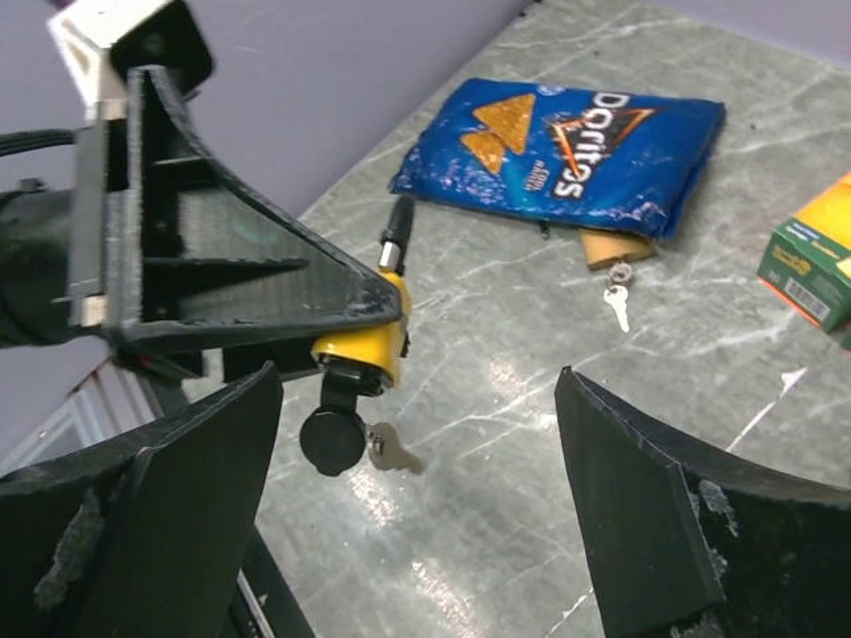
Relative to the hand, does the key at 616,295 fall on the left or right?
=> Right
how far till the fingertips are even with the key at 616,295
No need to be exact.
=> ~23 cm
